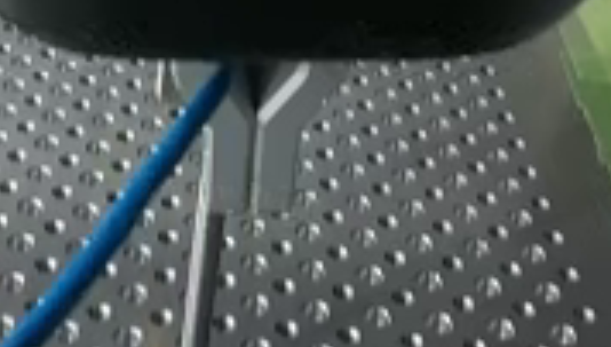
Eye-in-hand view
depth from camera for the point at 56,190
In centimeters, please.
37.5cm
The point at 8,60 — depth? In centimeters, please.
44.1cm
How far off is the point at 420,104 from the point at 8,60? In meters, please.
0.180m
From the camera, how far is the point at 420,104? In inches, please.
18.1in
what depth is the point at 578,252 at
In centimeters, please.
39.2cm
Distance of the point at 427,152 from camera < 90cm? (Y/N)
Y
